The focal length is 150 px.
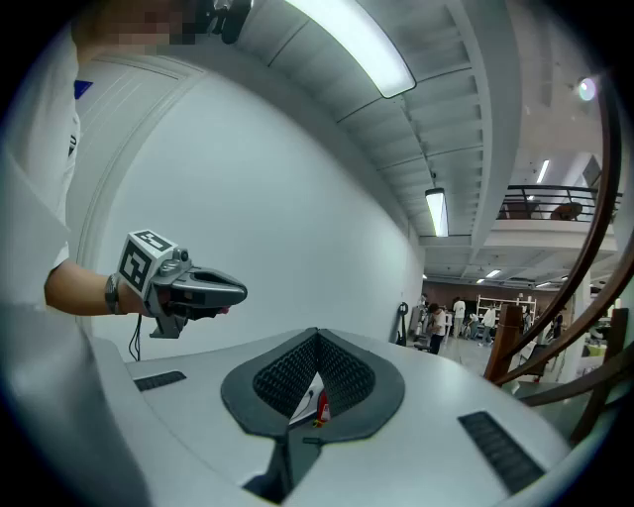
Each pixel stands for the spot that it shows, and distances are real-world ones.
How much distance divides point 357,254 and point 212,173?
44.63 inches

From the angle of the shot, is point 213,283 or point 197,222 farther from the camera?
point 197,222

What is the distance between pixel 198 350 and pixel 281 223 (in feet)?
2.397

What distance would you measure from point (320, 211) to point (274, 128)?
58.5 cm

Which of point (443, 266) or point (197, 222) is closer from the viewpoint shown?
point (197, 222)

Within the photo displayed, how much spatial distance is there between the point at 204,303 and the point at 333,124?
149.1 centimetres

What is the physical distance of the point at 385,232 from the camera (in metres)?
1.673

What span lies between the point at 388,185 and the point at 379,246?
34.59 inches

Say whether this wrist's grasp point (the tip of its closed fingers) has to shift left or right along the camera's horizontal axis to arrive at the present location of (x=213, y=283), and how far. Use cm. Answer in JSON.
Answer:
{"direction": "left", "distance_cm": 15.6}

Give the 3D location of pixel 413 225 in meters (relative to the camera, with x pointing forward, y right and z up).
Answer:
(2.631, 1.880, 0.598)

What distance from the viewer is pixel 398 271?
204.3cm

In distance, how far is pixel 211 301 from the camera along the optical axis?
0.626 ft

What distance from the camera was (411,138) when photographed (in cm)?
100.8

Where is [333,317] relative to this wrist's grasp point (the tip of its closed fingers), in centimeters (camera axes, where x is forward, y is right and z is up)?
(96.0, 12.0, -40.9)

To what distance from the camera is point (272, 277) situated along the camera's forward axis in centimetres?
74.4

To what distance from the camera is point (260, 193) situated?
26.82 inches

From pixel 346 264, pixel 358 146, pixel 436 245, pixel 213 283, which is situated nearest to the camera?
pixel 213 283

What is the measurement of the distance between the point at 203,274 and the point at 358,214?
4.055 ft

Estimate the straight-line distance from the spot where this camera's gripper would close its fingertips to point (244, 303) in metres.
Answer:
0.658

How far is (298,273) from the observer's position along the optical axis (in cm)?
85.5

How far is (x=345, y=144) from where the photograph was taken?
113.6 cm

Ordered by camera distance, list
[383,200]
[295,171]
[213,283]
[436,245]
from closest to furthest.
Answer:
[213,283], [295,171], [383,200], [436,245]

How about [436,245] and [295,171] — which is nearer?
[295,171]

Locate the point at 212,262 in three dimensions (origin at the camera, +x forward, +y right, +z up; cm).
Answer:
(55.0, -44.2, -3.1)

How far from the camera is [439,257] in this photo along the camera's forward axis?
3996 millimetres

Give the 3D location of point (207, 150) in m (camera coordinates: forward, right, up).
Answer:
(0.490, -0.489, 0.468)

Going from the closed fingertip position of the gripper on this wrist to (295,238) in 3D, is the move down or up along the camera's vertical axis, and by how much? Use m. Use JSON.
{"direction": "up", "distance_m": 0.151}
